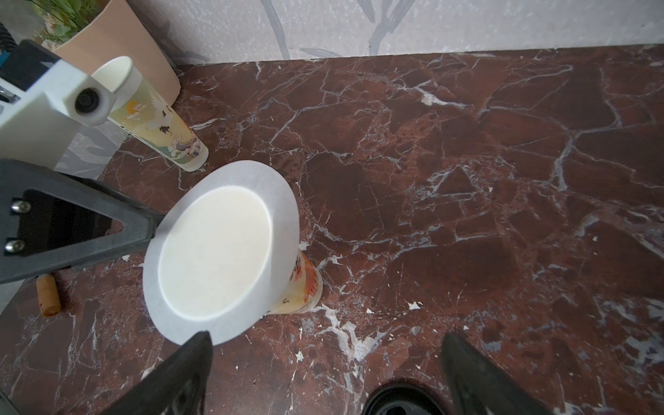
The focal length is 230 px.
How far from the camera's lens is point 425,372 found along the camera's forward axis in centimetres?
23.7

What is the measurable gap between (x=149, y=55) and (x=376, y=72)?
19.10 inches

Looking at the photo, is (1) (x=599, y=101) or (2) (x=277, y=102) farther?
(2) (x=277, y=102)

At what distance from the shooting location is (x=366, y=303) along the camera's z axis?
0.909ft

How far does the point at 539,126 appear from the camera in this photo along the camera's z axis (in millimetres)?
307

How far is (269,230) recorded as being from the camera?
151 millimetres

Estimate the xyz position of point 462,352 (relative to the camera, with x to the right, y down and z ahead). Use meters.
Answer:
(0.048, 0.046, 0.081)

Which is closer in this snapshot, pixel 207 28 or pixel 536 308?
pixel 536 308

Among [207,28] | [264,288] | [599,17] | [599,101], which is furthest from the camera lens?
[207,28]

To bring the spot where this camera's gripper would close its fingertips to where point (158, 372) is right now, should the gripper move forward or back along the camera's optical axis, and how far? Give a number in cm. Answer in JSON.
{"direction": "back", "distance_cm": 2.4}

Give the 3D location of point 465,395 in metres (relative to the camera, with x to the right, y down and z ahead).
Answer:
(0.050, 0.061, 0.081)

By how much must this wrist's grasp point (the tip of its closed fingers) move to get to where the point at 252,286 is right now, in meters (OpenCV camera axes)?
(-0.043, -0.008, 0.044)

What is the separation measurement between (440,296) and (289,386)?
19.5 cm

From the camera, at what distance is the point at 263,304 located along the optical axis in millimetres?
136

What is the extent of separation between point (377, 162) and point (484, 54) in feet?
0.814

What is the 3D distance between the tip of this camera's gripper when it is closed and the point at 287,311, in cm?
15.0

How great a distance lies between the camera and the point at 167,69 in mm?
555

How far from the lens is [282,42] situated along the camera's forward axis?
0.517 meters

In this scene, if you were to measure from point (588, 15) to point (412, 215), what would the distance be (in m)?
0.372

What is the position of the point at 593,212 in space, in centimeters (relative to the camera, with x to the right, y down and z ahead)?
(29.3, 0.3, 25.2)

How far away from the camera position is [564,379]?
20.8cm

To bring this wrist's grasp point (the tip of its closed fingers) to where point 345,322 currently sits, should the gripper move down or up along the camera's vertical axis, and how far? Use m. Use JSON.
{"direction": "down", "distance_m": 0.074}

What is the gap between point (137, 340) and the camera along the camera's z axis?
34.1cm

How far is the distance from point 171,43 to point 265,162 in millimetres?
495

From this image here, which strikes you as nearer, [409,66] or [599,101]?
[599,101]

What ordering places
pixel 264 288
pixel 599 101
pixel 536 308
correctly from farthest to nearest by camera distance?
pixel 599 101, pixel 536 308, pixel 264 288

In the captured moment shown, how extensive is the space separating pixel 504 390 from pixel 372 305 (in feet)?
0.716
